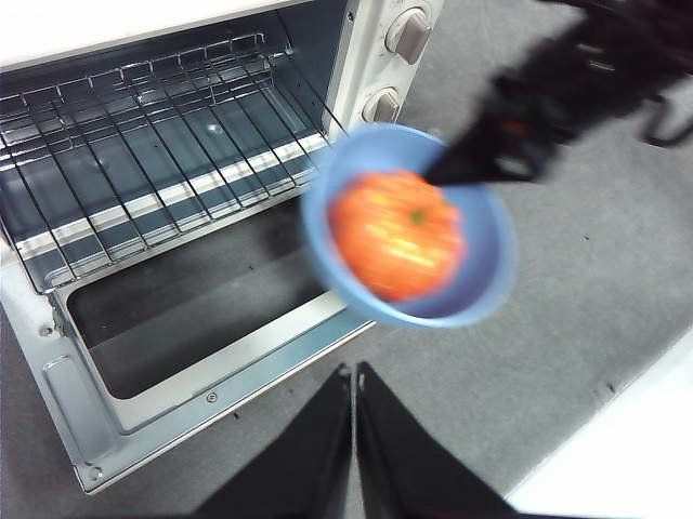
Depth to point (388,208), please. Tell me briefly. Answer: I'd estimate 301 millimetres.
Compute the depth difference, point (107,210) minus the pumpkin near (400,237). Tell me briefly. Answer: 81 millimetres.
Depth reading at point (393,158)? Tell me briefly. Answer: The camera is 336 millimetres from point (393,158).
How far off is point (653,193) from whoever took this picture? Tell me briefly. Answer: 581 millimetres.
